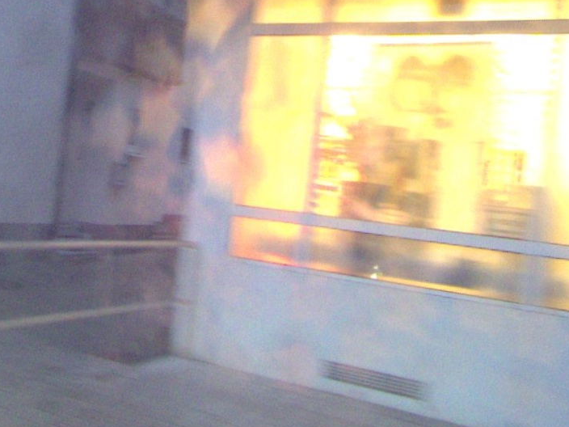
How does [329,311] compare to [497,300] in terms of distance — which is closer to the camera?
[497,300]

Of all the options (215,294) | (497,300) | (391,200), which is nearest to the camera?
(497,300)

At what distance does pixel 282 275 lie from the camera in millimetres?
5979

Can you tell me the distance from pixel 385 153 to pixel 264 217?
99cm

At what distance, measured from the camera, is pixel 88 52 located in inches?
466

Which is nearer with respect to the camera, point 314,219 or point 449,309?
point 449,309

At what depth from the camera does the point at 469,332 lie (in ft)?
17.9

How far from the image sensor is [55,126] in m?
11.3

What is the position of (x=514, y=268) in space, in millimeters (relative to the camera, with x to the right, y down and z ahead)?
(1434, 334, 5458)

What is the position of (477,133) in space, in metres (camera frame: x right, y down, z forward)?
(1.23, -0.51, 5.52)

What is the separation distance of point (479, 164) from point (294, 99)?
4.57ft

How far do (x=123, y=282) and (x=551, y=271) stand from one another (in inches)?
267

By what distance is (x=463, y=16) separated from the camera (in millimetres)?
5564

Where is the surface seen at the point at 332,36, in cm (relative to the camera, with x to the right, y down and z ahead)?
(33, -123, 588)

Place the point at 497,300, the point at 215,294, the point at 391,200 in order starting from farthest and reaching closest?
the point at 215,294 > the point at 391,200 > the point at 497,300

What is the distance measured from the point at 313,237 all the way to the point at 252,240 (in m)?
0.57

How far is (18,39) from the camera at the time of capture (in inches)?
407

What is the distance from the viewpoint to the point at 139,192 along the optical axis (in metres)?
14.1

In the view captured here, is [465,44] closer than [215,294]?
Yes

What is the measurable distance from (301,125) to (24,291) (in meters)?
4.37

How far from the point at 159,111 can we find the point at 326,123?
9.01 m

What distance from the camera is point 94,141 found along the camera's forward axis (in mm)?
13064

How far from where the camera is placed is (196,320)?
623cm
